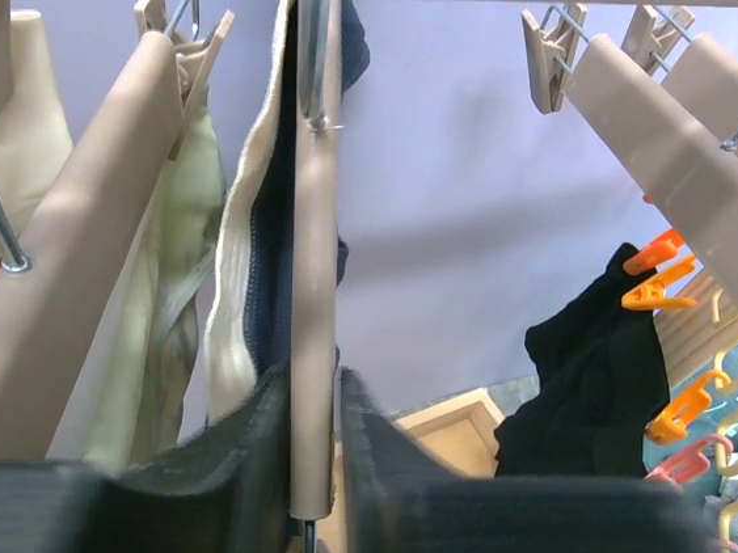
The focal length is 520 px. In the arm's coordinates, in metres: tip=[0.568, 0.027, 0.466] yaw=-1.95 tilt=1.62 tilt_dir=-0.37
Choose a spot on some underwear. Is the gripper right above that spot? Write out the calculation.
Underwear: at (262, 262)
Where the gripper would land: (316, 378)
Offset right in the image ≈ -0.020 m
Offset up in the image ≈ 0.020 m
Image right, in the arm's axes = (cos(yaw), sin(yaw)) = (cos(-1.95), sin(-1.95)) = (-0.370, -0.929)
Image up, in the arm's axes = (-sin(yaw), cos(yaw)) = (0.929, -0.370)
Move = offset right × image right + offset up × image up = -0.020 × (-0.370, -0.929) + 0.020 × (0.929, -0.370) = (0.026, 0.011) m
Goal = tip + move = (0.568, 0.027) + (0.026, 0.011) = (0.594, 0.038) m
Length of the move = √(0.026² + 0.011²) = 0.028 m
Lined up (within 0.02 m)? 0.028 ≥ 0.02, so no
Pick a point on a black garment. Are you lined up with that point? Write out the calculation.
Black garment: at (587, 380)
Where the gripper would land: (316, 378)
Offset right in the image ≈ 0.245 m
Offset up in the image ≈ 0.162 m
Image right, in the arm's axes = (cos(yaw), sin(yaw)) = (cos(-1.95), sin(-1.95)) = (-0.370, -0.929)
Image up, in the arm's axes = (-sin(yaw), cos(yaw)) = (0.929, -0.370)
Move = offset right × image right + offset up × image up = 0.245 × (-0.370, -0.929) + 0.162 × (0.929, -0.370) = (0.060, -0.288) m
Goal = tip + move = (0.568, 0.027) + (0.060, -0.288) = (0.628, -0.261) m
Length of the move = √(0.060² + (-0.288)²) = 0.294 m
Lined up (within 0.02 m)? 0.294 ≥ 0.02, so no
